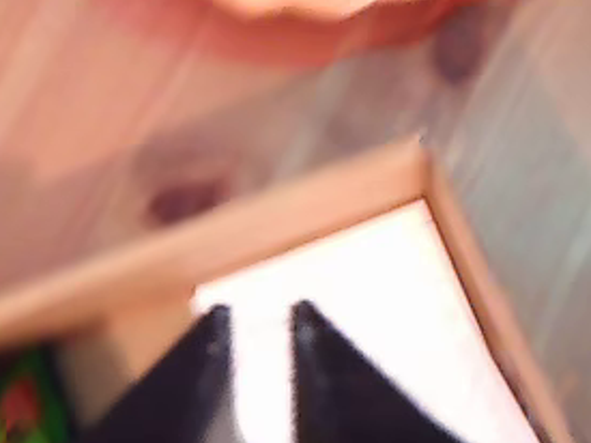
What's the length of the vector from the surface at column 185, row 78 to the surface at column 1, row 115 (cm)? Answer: 6.9 centimeters
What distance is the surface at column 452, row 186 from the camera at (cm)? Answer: 31.5 centimeters
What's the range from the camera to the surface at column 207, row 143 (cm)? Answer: 32.8 centimeters
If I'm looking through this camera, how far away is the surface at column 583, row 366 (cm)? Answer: 30.3 centimeters
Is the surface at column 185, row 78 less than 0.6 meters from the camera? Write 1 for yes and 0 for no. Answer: 1
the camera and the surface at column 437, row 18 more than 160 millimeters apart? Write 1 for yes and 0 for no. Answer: 1
